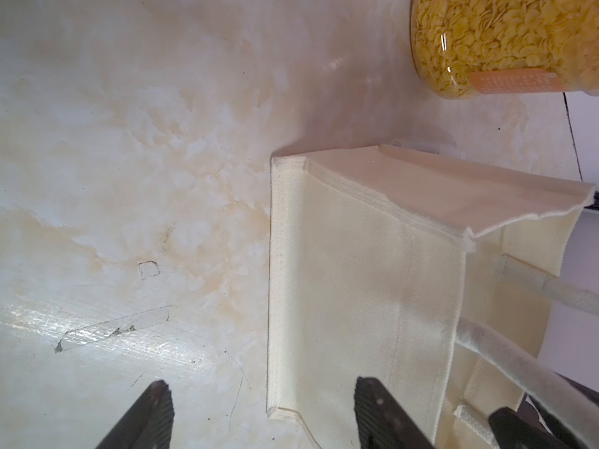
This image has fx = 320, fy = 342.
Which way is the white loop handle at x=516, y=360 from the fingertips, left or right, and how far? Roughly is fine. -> 9 centimetres right
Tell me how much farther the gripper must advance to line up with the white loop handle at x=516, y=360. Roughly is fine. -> 2 centimetres
